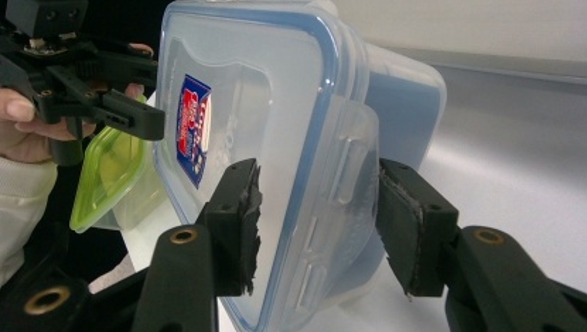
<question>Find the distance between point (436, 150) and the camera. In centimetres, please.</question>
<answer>Depth: 17.0 centimetres.</answer>
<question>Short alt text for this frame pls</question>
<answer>Gripper holding a clear plastic food container</answer>
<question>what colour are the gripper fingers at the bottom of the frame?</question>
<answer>They're black.</answer>
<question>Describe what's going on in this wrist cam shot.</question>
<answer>Two dark gripper fingers with worn pads are around a clear plastic food container with a blue seal and side clips, held over a pale surface. At the left, a hand holds another black gripper device next to a container with a green rim.</answer>
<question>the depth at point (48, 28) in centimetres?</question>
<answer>Somewhere near 20.9 centimetres.</answer>
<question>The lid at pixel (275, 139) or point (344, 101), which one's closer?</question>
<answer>Should be point (344, 101).</answer>
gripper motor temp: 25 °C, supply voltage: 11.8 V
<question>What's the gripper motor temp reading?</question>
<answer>25 °C</answer>
